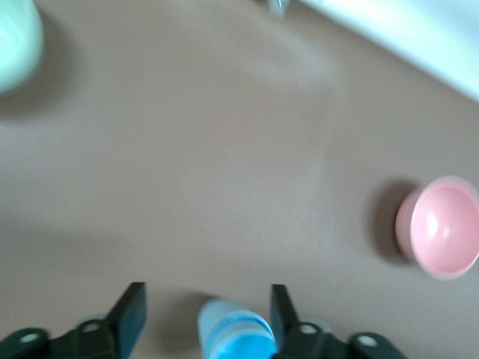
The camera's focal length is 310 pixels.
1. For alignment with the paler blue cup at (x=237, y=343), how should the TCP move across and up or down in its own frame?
0.8 inches right, 3.4 inches down
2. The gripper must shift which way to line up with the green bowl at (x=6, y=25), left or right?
left
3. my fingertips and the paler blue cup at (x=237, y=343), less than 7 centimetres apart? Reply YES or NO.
NO
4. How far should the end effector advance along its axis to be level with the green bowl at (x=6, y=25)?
6.4 inches
